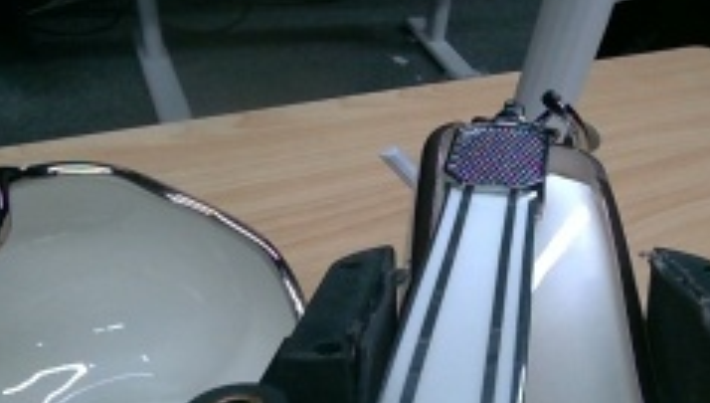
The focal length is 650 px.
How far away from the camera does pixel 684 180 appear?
43.2 centimetres

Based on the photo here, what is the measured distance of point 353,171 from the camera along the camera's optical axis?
41.1 centimetres

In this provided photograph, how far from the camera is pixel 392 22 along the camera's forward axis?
2039 mm

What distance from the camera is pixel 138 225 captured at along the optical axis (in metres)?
0.241

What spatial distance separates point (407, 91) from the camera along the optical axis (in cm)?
48.6

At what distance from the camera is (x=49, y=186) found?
0.710 ft

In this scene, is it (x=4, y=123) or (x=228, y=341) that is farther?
(x=4, y=123)

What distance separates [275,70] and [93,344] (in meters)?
1.569

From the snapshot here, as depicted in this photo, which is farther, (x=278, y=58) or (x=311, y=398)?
(x=278, y=58)

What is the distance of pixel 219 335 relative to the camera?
0.861 feet

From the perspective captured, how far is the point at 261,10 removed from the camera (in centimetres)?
200.4

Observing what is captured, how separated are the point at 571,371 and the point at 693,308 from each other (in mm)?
19

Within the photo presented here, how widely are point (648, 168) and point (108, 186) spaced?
357 millimetres

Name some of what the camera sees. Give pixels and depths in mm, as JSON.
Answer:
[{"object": "glossy white bowl", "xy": [52, 338], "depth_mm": 240}]

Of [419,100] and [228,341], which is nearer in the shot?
[228,341]

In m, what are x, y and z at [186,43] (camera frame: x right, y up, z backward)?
(-0.427, 0.406, -1.821)

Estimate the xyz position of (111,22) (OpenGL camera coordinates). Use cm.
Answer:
(-62.7, 46.5, -187.7)
